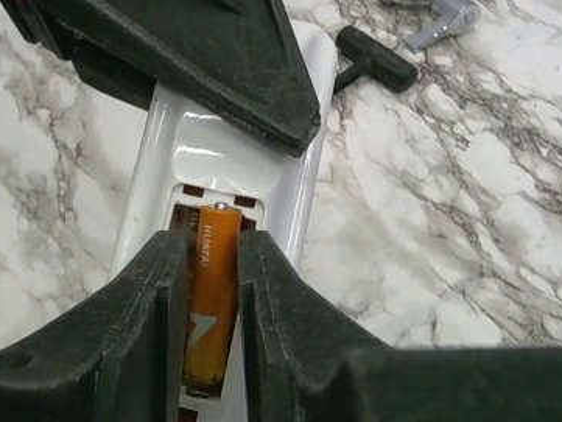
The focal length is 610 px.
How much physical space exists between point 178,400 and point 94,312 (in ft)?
0.204

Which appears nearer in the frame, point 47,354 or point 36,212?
point 47,354

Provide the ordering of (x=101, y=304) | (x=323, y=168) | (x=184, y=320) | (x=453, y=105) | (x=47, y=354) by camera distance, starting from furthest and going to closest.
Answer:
(x=453, y=105), (x=323, y=168), (x=184, y=320), (x=101, y=304), (x=47, y=354)

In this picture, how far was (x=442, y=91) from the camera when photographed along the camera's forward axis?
49.1 centimetres

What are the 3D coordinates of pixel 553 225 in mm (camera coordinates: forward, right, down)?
(424, 182, 9)

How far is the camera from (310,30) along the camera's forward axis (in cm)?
16.8

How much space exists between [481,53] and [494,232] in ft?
0.579

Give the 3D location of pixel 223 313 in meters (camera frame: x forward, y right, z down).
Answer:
(0.148, -0.014, 0.024)

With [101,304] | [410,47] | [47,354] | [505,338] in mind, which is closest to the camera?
[47,354]

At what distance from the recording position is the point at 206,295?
0.147 meters

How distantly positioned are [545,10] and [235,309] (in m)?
0.511

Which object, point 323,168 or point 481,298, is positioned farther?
point 323,168

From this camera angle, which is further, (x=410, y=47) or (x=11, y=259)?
(x=410, y=47)

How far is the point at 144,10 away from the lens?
149mm

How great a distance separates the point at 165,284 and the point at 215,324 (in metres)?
0.040

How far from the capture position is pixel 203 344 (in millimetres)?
148

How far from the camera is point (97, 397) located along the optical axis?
0.066 meters

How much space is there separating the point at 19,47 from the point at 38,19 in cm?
40.3

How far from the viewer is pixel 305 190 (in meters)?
0.162

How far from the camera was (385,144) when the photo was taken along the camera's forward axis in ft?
1.513

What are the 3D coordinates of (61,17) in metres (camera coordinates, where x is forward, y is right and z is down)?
(0.149, -0.056, -0.049)

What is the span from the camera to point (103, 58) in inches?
7.13
